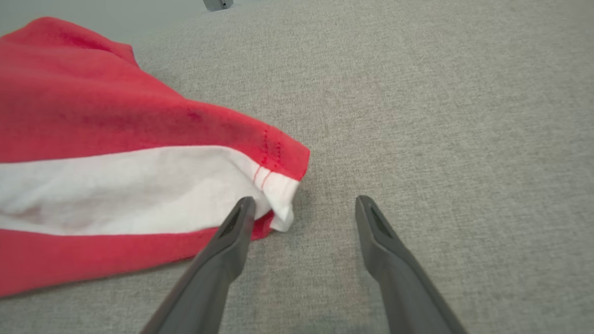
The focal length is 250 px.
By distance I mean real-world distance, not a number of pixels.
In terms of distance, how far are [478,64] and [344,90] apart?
0.254ft

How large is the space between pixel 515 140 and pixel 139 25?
28.41 inches

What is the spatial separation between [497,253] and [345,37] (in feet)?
0.522

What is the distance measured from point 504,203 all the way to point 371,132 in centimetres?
6.2

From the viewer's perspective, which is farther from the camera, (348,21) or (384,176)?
(348,21)

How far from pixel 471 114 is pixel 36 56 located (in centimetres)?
21.8

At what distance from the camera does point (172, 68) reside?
0.648ft

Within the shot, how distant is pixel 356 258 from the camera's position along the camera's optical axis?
9.5 centimetres

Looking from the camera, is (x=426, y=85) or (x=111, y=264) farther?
(x=426, y=85)

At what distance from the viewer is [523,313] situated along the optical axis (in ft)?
0.259

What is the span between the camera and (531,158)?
104 mm

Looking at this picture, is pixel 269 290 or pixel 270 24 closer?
pixel 269 290

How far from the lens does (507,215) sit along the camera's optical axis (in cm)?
9.5

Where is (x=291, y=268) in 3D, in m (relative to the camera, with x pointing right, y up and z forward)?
(-0.002, -0.039, 0.097)

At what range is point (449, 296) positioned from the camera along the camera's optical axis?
0.282ft

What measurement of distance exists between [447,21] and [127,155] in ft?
0.697

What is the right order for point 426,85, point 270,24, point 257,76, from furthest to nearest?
point 270,24, point 257,76, point 426,85

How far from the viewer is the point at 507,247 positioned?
0.090 meters

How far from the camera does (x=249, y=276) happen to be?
0.324 feet

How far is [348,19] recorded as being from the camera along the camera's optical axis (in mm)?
196

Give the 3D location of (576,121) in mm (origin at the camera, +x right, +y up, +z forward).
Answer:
(128, 21, 107)

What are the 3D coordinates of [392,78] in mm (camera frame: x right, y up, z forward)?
(56, 52, 143)

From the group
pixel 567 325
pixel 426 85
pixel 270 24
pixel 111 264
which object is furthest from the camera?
pixel 270 24
